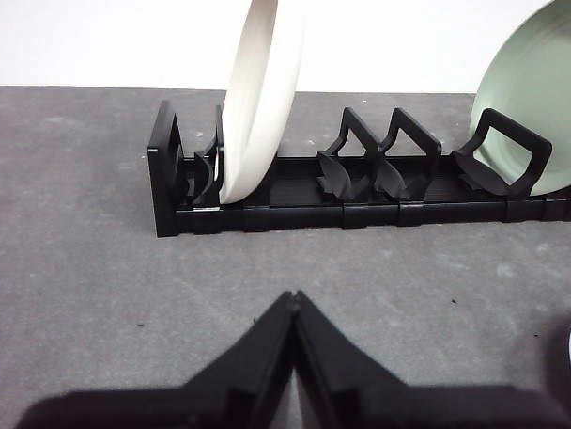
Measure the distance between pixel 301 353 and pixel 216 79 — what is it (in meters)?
0.676

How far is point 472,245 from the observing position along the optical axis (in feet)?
1.215

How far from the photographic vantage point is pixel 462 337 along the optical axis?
28.1 centimetres

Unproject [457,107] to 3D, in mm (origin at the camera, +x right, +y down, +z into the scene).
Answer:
(286, -177, 708)

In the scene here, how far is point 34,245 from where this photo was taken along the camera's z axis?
33.7cm

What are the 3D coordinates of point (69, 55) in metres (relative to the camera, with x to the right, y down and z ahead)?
(-0.330, -0.244, 0.666)

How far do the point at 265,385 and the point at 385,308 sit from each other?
233mm

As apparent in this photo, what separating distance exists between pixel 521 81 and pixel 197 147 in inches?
14.56

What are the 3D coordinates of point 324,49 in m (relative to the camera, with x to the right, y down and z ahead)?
(0.065, -0.274, 0.712)

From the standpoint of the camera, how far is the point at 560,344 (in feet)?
0.915

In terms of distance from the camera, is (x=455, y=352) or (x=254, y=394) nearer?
(x=254, y=394)

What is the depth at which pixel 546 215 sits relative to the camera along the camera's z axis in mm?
406

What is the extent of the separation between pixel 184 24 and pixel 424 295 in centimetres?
55.9

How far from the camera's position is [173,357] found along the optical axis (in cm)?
25.5

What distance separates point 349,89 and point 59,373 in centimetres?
64.6

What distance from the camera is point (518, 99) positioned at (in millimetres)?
460

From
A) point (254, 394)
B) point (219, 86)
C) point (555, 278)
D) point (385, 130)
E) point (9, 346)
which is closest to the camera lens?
point (254, 394)

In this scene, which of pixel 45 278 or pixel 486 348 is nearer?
pixel 486 348

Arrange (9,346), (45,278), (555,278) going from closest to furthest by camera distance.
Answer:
(9,346) < (45,278) < (555,278)

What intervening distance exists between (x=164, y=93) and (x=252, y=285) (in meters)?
0.467

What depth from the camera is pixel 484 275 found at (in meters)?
0.336

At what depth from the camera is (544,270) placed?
1.132 feet

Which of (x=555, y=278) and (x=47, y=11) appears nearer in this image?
(x=555, y=278)
